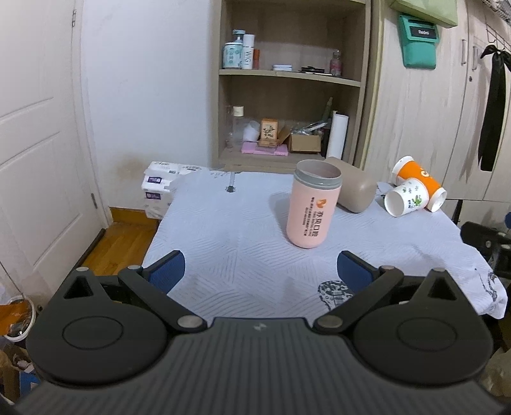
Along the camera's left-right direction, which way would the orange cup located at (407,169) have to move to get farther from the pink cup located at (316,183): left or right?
Right
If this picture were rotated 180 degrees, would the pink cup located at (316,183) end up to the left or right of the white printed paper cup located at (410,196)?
Right
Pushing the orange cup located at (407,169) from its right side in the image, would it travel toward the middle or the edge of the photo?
The middle
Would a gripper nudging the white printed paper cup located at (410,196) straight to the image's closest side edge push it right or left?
Right
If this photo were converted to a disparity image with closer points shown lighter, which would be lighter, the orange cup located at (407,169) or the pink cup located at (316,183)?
The pink cup
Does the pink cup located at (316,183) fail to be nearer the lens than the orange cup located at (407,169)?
No
